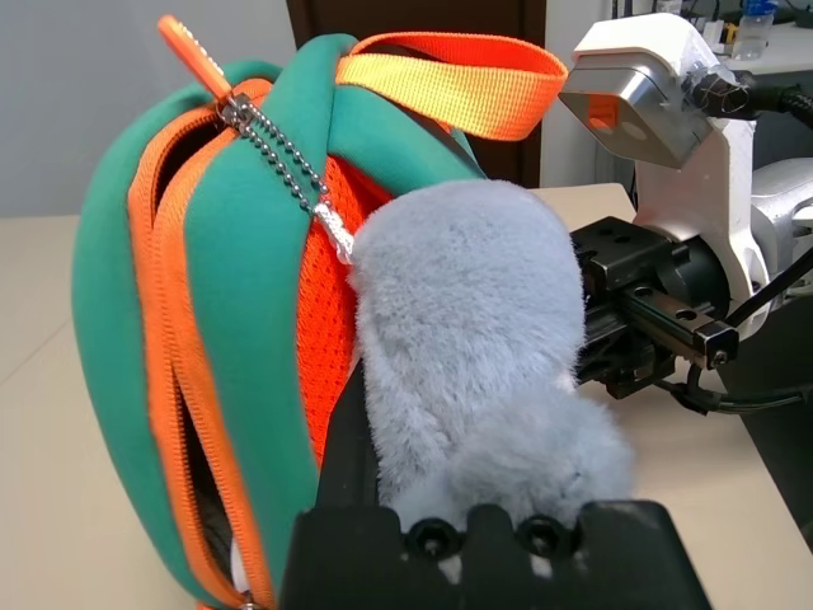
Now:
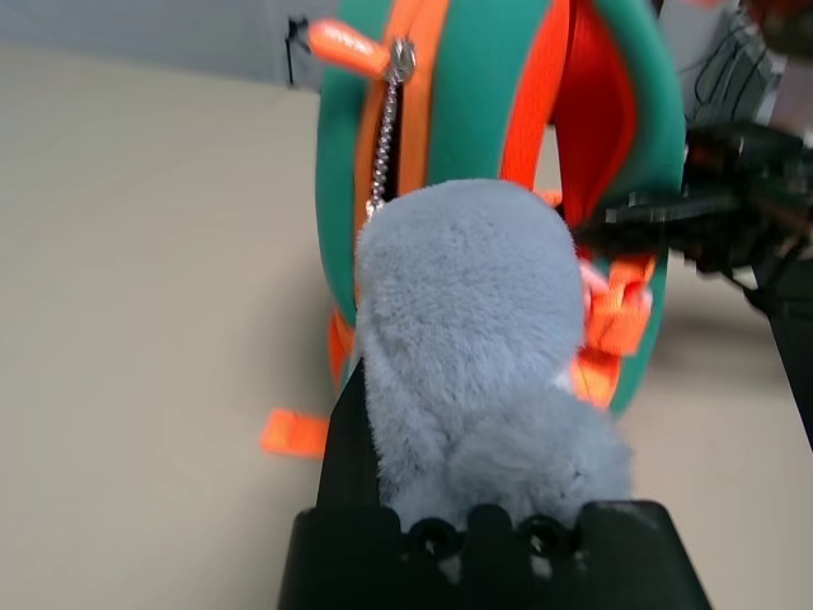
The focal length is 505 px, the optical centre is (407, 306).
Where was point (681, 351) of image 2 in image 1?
[628, 439]
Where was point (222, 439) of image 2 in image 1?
out of view
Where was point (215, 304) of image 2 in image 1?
[104, 519]
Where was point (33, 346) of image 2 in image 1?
out of view
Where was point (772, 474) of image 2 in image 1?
[760, 585]
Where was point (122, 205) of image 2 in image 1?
out of view
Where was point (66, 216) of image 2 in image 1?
out of view
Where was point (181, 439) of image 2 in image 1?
out of view
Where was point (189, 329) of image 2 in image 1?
[72, 565]
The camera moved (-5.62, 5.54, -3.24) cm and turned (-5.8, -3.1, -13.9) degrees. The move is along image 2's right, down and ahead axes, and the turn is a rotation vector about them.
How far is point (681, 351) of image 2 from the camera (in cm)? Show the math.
In image 1: (628, 439)
Lens distortion: small
With the camera's turn undone = (628, 439) rotated by (5.8, 3.1, 13.9) degrees = (622, 440)
Disparity in y = 440 - 351 = 89 px
Pixels from centre = 440 - 306 = 134 px
Depth = (focal length × move down - pixels from centre × move ahead) / disparity = (505 × 5.54 - 134 × (-3.24)) / 89 = (2797.7 - (-434.16)) / 89 = 3231.86 / 89 = 36.3 cm
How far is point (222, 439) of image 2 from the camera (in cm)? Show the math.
In image 1: out of view, so can't triangulate
Depth ≈ 28.2 cm
